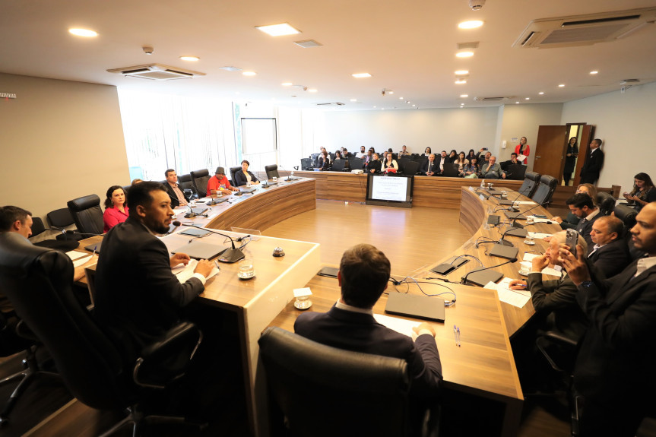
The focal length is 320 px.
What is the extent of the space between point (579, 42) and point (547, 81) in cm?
348

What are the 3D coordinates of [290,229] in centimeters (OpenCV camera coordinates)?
(-75, 21, 648)

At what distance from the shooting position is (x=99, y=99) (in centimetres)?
584

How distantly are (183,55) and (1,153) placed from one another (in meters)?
3.22

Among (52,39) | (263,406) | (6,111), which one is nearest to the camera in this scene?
(263,406)

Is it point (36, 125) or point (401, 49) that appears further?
point (36, 125)

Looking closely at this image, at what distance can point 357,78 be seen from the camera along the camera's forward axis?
18.1ft

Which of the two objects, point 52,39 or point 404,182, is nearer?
point 52,39

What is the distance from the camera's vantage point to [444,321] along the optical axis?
1.70 metres

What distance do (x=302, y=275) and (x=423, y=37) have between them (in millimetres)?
2518

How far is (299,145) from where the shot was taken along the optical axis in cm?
1430

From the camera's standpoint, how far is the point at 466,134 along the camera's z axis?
42.8 ft

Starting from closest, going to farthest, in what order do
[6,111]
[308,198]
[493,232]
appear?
[493,232] < [6,111] < [308,198]

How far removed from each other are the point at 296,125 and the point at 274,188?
7.96 metres

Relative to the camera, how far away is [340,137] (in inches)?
586

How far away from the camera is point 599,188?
7125 mm

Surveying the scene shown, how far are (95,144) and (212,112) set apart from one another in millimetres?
4245

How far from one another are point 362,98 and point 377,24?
6559 millimetres

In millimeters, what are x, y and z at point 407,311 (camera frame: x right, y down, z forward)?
(430, 504, 1743)

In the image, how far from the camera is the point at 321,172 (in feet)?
29.5

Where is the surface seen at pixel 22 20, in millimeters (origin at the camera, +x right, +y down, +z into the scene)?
(-2265, -1471, 2396)

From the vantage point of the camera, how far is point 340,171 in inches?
397

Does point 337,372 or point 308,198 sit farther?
point 308,198
